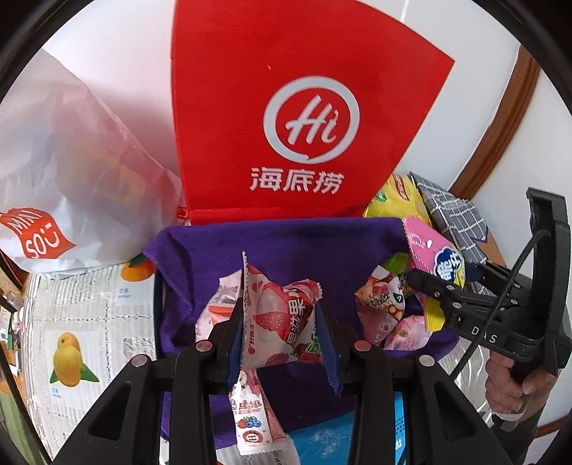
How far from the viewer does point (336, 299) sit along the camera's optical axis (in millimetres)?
243

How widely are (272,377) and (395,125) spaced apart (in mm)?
268

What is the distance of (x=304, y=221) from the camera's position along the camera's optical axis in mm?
255

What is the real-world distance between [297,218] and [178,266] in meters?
0.14

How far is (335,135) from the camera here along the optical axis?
0.17 metres

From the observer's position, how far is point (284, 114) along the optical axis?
15.0cm

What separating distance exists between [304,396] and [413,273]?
0.15m

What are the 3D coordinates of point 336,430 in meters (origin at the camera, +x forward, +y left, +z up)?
(0.117, -0.041, -0.135)

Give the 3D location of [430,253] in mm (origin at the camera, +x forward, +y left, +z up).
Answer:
(162, -131, -4)

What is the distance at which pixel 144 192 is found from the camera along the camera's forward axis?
0.610 feet

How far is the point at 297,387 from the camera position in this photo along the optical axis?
180 millimetres

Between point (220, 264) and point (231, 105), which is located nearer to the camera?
point (231, 105)

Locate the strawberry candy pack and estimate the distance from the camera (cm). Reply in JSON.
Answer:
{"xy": [282, 315], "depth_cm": 10.6}

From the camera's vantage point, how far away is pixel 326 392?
180 mm

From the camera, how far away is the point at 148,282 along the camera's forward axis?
0.690 ft

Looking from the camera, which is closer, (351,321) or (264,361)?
(264,361)

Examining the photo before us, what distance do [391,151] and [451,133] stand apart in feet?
1.12
